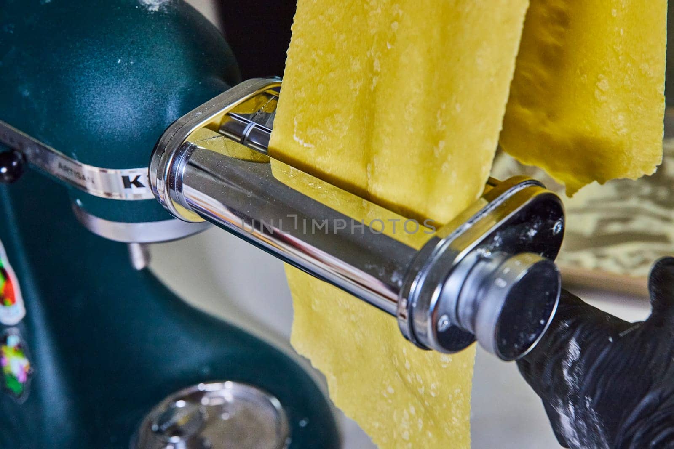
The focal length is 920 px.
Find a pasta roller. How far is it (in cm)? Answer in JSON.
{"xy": [368, 236], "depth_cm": 38.0}
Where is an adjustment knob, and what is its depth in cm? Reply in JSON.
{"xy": [509, 302], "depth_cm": 35.4}
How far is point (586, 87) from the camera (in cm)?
42.9
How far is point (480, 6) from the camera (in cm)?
34.6
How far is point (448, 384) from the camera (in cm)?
41.2
